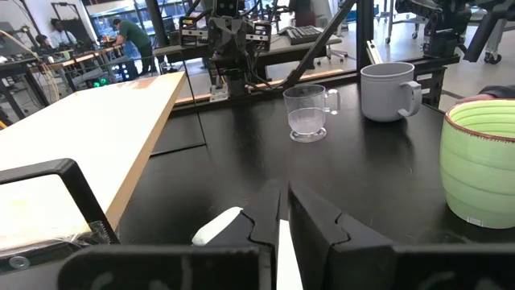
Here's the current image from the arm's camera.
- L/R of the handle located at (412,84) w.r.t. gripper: Right.
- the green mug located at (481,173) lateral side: Right.
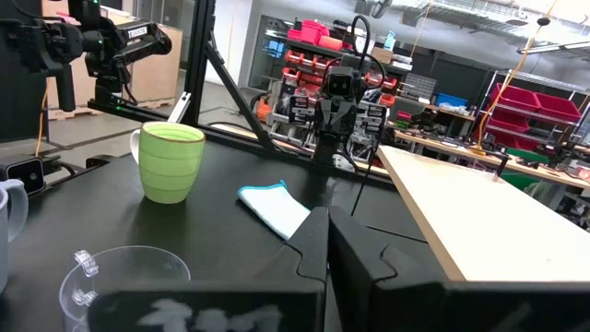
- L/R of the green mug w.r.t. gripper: Left.
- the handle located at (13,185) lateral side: Left.
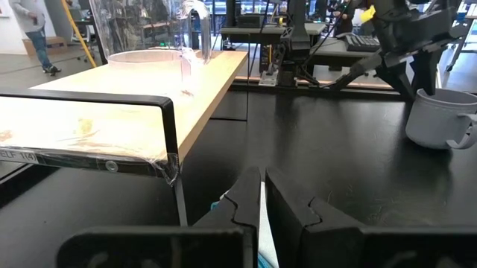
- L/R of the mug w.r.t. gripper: Right.
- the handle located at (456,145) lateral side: Right.
